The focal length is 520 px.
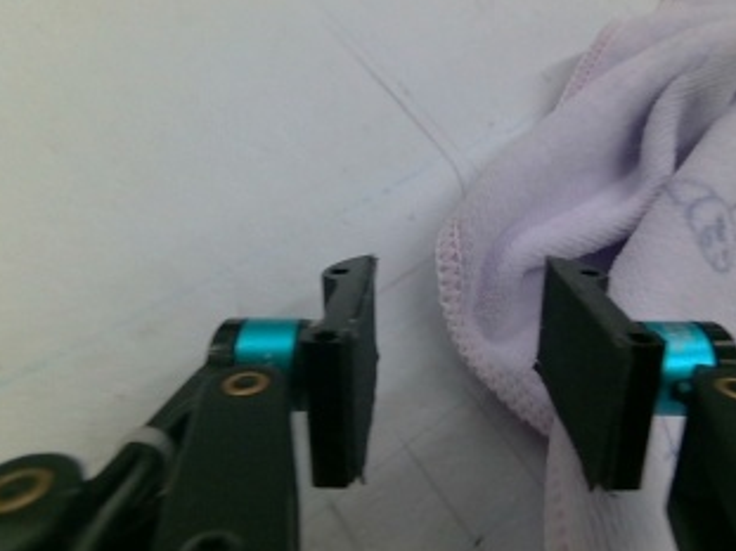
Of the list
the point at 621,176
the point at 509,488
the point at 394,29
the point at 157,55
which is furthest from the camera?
the point at 394,29

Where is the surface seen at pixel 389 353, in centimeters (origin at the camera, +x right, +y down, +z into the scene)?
(0.5, 1.8, 12.1)

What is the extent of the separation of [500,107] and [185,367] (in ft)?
0.42

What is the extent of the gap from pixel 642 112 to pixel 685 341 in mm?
89

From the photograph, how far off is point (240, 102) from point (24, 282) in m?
0.07

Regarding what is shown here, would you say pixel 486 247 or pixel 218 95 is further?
pixel 218 95

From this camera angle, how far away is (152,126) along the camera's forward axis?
14.5 cm

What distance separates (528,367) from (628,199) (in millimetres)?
57

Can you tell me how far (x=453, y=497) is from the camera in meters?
0.11

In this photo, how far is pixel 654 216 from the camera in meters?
0.12

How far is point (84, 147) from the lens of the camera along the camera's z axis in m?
0.14

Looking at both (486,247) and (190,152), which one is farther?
(190,152)

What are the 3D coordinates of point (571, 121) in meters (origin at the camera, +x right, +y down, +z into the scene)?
(0.053, -0.040, 0.129)

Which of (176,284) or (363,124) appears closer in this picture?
(176,284)

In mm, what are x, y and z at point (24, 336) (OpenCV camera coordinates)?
(-71, 13, 112)

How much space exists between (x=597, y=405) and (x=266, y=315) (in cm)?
7.6

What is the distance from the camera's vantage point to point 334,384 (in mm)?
73

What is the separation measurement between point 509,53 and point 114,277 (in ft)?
0.50

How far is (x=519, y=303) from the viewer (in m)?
0.11

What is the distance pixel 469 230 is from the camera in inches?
4.28

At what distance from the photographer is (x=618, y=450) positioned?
6.8 centimetres

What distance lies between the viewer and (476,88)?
6.84 inches

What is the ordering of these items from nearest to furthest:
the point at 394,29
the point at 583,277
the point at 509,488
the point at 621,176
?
the point at 583,277 → the point at 509,488 → the point at 621,176 → the point at 394,29
